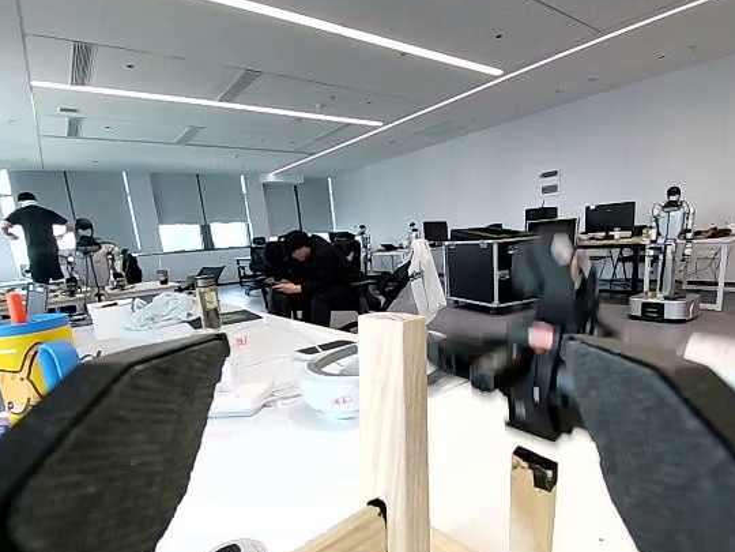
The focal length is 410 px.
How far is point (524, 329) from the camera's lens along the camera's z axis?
21.4 centimetres

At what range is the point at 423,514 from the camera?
0.19 meters

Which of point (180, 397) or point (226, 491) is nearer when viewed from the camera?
point (180, 397)

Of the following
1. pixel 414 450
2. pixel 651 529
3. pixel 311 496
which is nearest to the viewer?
pixel 651 529

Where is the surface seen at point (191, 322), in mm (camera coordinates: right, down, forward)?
(-678, 183, 1623)

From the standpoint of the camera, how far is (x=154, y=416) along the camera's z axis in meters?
0.07

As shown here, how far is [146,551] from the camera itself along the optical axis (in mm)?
65

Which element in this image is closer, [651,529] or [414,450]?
[651,529]

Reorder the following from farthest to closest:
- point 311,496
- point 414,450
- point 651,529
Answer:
point 311,496 → point 414,450 → point 651,529

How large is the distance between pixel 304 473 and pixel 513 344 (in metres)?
0.37

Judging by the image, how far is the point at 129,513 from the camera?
0.206 ft

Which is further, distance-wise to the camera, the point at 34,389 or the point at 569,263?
the point at 34,389

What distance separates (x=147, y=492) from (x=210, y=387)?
2.2 centimetres

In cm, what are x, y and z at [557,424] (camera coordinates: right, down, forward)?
(9.5, 7.4, 19.6)

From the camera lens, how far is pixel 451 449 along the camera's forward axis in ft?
1.62

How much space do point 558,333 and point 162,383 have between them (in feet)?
0.62

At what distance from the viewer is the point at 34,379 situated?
501 millimetres

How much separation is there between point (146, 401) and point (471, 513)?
1.292 feet

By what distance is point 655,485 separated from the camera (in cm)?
5.9

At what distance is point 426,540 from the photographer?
0.18 meters

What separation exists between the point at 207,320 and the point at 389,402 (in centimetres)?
133.6

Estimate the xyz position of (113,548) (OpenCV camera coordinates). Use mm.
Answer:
(-38, 40, 60)
